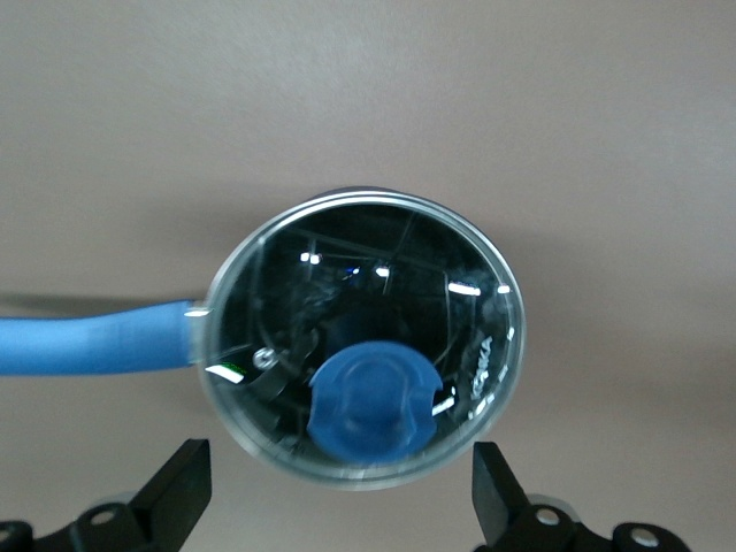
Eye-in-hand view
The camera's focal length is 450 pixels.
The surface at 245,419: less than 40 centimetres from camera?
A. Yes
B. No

A

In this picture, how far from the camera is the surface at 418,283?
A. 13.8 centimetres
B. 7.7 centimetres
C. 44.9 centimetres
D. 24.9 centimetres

D

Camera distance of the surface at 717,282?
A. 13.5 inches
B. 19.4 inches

A

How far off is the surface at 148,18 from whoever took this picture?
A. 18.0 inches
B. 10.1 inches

B

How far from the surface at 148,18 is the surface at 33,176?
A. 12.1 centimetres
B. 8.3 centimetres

A

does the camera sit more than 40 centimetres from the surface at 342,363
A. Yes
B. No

B

